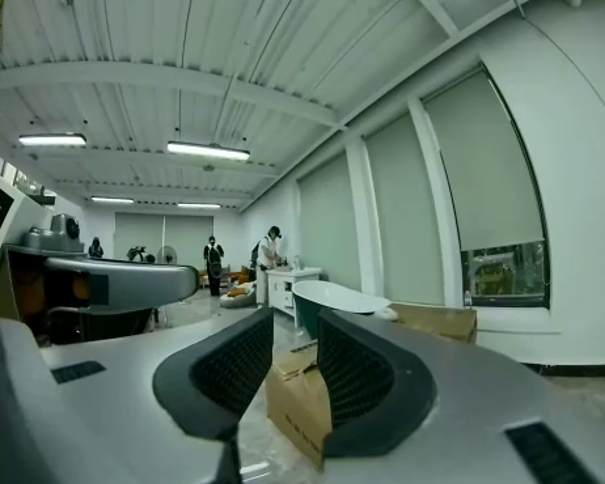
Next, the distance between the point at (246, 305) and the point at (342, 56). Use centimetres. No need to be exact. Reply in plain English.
The distance of the point at (246, 305) from the point at (342, 56) is about 408 cm.

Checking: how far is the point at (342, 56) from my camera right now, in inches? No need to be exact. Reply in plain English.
Seen from the camera, the point at (342, 56) lies at a depth of 55 in.

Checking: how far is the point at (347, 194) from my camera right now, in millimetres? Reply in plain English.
In this image, the depth of the point at (347, 194) is roughly 2655 mm.

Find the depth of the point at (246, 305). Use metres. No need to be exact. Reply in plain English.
The point at (246, 305) has a depth from the camera of 3.73 m.

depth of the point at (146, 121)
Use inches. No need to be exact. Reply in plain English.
Relative to the camera, the point at (146, 121) sits at a depth of 74 in.

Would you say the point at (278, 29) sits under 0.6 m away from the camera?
No.

